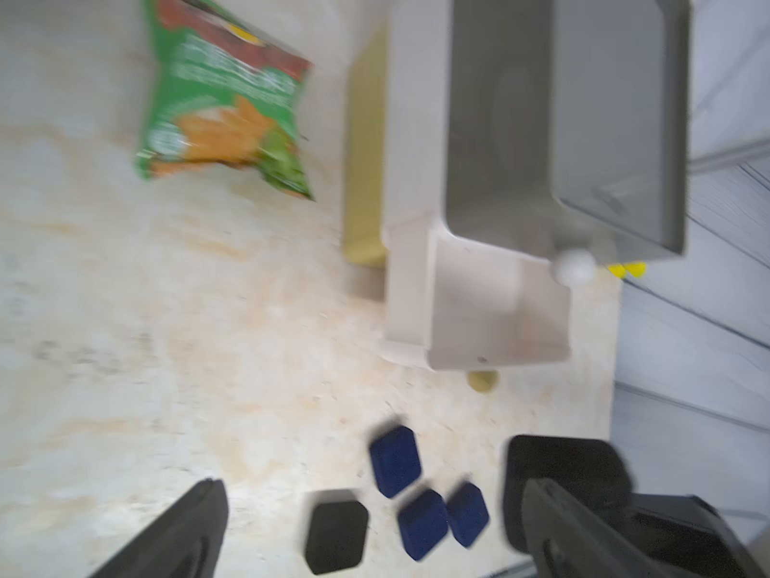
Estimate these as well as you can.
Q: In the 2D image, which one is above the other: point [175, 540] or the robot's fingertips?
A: The robot's fingertips
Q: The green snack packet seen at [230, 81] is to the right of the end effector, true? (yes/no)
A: No
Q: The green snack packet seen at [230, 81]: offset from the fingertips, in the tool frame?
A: Left by 94 mm, then up by 118 mm, then forward by 208 mm
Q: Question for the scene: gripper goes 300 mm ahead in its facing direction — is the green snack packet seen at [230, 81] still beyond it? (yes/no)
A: No
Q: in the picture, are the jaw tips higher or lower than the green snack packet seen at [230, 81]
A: Lower
